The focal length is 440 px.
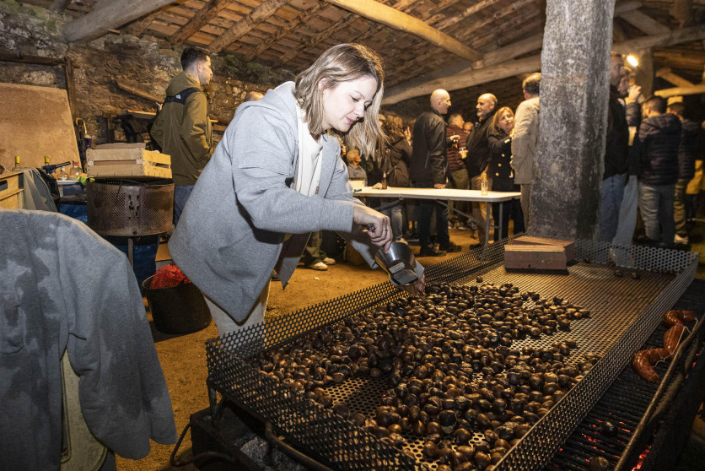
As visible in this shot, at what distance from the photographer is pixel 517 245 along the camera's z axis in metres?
3.07

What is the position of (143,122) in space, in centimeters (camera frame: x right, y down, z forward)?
(-330, -178, 695)

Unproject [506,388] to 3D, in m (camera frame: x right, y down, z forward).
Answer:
(0.52, 0.52, 1.47)

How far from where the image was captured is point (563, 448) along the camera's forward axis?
50.0 inches

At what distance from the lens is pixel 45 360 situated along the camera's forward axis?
1231mm

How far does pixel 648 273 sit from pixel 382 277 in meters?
3.13

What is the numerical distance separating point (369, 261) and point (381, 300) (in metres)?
0.30

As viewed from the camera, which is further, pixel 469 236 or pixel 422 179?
pixel 469 236

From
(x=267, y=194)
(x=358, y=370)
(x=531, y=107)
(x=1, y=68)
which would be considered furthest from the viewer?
(x=1, y=68)

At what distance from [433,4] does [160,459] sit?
8.03 metres

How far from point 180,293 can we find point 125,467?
1532 millimetres

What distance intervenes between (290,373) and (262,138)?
2.61ft

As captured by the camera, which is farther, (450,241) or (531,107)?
(450,241)

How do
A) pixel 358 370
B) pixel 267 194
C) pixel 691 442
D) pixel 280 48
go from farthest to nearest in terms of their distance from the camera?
pixel 280 48, pixel 691 442, pixel 358 370, pixel 267 194

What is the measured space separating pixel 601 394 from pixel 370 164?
22.4 ft

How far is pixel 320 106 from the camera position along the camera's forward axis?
60.4 inches

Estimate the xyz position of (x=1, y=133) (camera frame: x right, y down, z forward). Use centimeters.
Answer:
(-454, -132, 571)

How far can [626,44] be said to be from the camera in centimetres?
785

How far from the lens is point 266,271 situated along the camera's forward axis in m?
1.68

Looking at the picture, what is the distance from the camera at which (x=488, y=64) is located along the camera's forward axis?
9.73m

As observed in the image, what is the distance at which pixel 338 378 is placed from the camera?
1.53m

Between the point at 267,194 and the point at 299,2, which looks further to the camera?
the point at 299,2

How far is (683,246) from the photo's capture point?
19.4 ft
